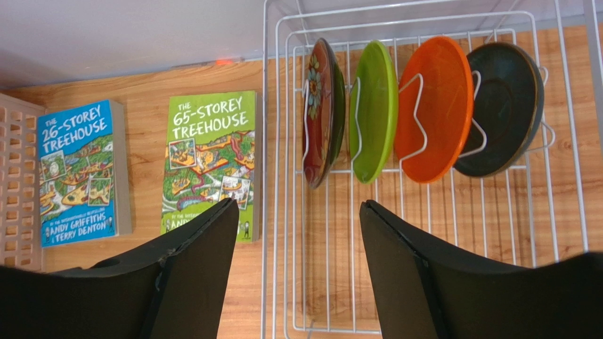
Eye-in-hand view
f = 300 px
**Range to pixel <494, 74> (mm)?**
309 mm

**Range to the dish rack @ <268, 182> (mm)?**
414 mm

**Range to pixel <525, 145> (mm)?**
274 mm

